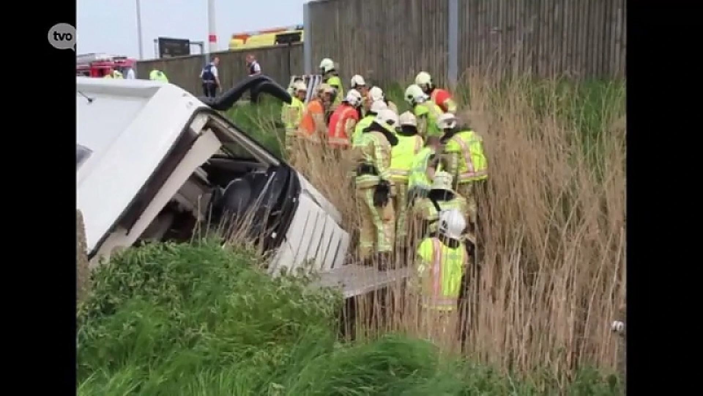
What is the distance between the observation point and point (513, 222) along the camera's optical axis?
4.81 meters

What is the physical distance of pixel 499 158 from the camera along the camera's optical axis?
5414 mm

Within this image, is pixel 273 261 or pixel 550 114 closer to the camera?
pixel 273 261

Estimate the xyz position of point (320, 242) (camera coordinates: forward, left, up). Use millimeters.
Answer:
(4480, 184, -263)

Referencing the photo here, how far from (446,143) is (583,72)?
15.8 ft

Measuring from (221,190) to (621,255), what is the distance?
7.37 ft

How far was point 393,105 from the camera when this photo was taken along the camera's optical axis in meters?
7.85

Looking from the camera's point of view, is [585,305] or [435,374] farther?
[585,305]

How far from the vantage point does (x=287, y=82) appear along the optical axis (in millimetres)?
16250

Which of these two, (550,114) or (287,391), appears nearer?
(287,391)

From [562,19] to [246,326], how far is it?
8111 mm

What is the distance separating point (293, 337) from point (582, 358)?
131 centimetres

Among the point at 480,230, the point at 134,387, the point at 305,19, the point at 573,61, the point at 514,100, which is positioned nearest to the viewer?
the point at 134,387

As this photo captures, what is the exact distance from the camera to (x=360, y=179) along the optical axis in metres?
5.28

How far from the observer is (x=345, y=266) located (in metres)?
4.68

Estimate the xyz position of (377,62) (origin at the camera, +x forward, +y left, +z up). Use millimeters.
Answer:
(13125, -457, 2354)

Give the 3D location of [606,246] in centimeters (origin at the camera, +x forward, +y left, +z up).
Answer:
(387, -131, -25)

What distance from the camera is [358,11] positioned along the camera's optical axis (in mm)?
13664

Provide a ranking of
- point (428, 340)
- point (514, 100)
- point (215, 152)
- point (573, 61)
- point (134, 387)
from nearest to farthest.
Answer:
point (134, 387)
point (428, 340)
point (215, 152)
point (514, 100)
point (573, 61)

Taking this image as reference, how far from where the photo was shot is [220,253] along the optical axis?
360 cm

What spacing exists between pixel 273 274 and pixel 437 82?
6.37 meters

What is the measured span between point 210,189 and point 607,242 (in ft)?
7.58

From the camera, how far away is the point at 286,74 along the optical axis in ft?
53.9
